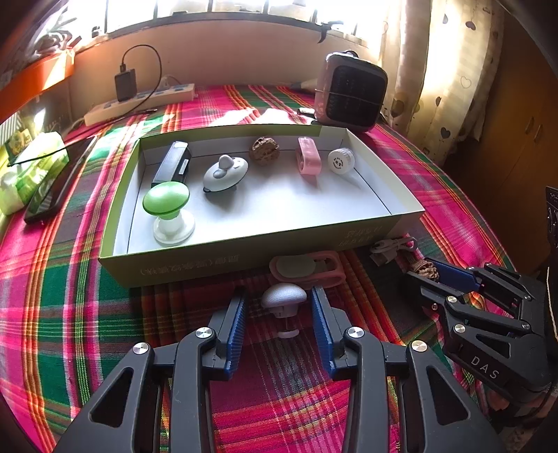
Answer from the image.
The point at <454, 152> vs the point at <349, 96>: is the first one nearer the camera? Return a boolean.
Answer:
false
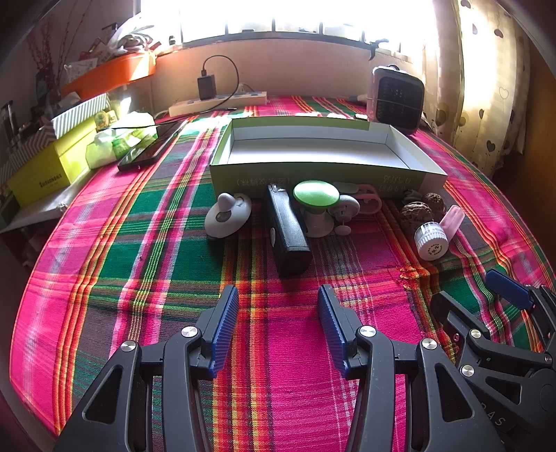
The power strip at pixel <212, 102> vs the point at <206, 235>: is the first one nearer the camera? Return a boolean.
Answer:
false
